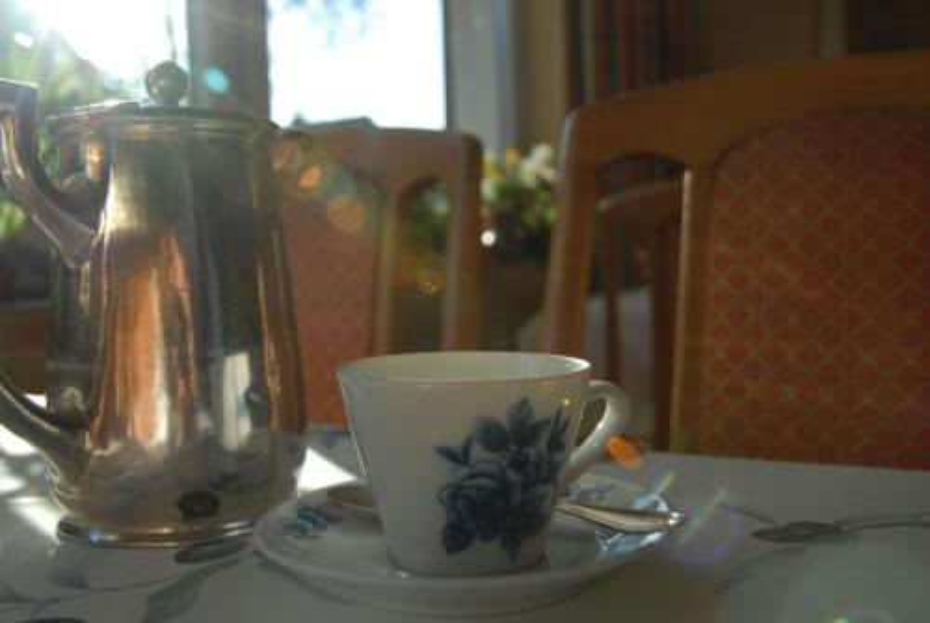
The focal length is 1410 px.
Q1. Not the length, the width: how wide is the white teacup @ (471, 452) (cm)? Number only.
A1. 9.5

Q2. What is the real-world size of the white saucer @ (382, 584) at its longest (cm)? Number only.
A2. 14.0

Q3. length the coffee pot lid @ (159, 114) please
(Unit: cm) Number only.
A3. 9.0

